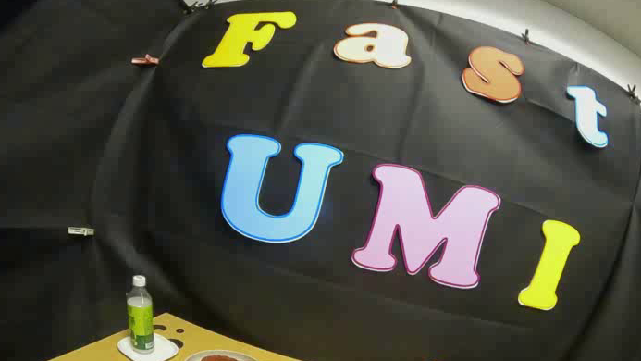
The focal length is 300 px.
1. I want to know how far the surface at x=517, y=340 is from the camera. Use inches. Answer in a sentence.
The depth of the surface at x=517, y=340 is 27 inches.
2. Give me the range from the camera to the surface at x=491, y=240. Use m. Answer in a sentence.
Along the camera's viewing axis, the surface at x=491, y=240 is 0.76 meters out.
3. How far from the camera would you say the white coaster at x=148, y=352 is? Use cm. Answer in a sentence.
From where the picture was taken, the white coaster at x=148, y=352 is about 56 centimeters away.
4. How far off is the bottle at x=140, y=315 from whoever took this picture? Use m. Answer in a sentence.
From the viewpoint of this photo, the bottle at x=140, y=315 is 0.57 meters away.
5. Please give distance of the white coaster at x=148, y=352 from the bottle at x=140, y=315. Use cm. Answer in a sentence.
The bottle at x=140, y=315 lies at a distance from the white coaster at x=148, y=352 of about 12 centimeters.
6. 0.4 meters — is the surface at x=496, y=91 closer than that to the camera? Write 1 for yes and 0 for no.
0
